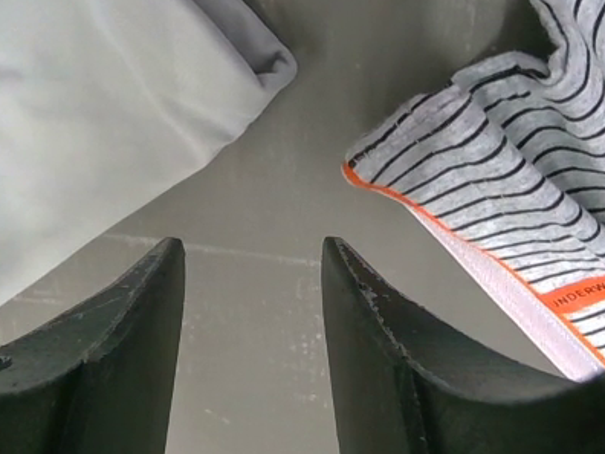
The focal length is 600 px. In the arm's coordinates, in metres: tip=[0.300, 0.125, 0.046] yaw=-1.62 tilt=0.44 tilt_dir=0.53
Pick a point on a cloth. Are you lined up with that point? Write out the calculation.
Cloth: pixel (58, 64)
Spot straight below the gripper: (282, 181)
Error right in the image ≈ -0.068 m
Error up in the image ≈ 0.030 m
Image right, in the arm's axes = (cos(yaw), sin(yaw)) = (cos(-1.62), sin(-1.62)) = (-0.049, -0.999)
Image up, in the arm's axes = (-sin(yaw), cos(yaw)) = (0.999, -0.049)
Move = error right × image right + error up × image up = -0.068 × (-0.049, -0.999) + 0.030 × (0.999, -0.049) = (0.033, 0.066) m
New position = tip + move = (0.300, 0.125) + (0.033, 0.066) = (0.333, 0.191) m
Distance to move = √(0.033² + 0.066²) = 0.074 m
Lined up (within 0.02 m)? 0.074 ≥ 0.02, so no
